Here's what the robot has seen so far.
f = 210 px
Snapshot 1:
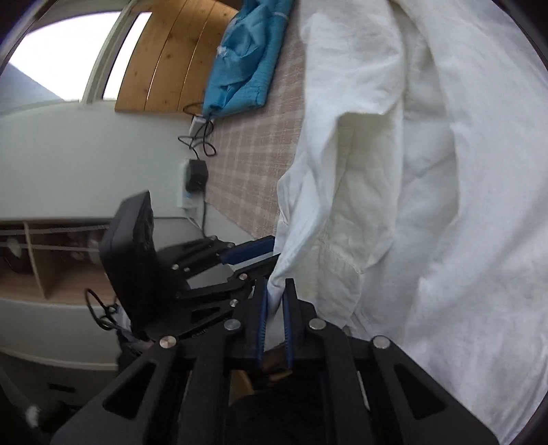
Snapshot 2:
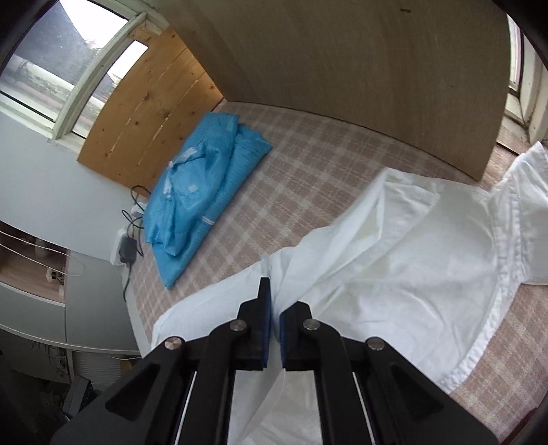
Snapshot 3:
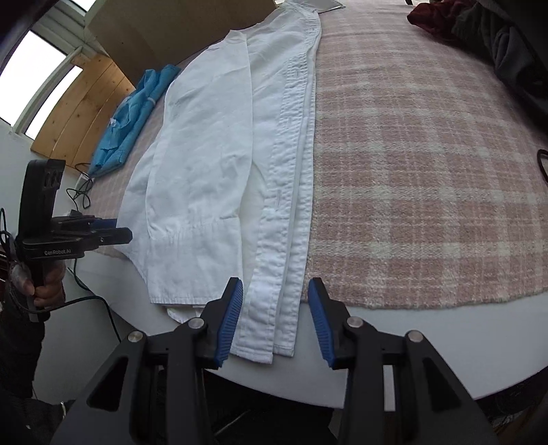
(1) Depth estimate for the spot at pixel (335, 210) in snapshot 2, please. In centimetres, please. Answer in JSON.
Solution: {"result_cm": 22.4}
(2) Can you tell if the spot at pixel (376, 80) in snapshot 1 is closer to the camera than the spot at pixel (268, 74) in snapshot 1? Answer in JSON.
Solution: {"result": true}
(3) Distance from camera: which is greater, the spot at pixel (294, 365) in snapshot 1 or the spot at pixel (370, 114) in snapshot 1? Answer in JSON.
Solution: {"result": "spot at pixel (370, 114) in snapshot 1"}
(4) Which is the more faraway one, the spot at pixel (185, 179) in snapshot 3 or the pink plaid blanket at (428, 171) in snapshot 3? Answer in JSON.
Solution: {"result": "spot at pixel (185, 179) in snapshot 3"}
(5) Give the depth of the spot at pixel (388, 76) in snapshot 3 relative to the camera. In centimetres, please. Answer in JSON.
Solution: {"result_cm": 14.1}
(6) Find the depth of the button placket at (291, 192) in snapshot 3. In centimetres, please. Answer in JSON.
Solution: {"result_cm": 14.1}
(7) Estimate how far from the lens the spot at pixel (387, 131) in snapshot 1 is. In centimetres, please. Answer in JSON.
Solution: {"result_cm": 9.8}
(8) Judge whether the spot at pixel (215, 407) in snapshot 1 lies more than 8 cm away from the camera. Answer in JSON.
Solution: {"result": false}
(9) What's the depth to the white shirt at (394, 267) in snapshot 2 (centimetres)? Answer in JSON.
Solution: {"result_cm": 13.5}
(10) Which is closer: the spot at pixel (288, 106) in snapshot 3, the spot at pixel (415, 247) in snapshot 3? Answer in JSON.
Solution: {"result": "spot at pixel (415, 247) in snapshot 3"}
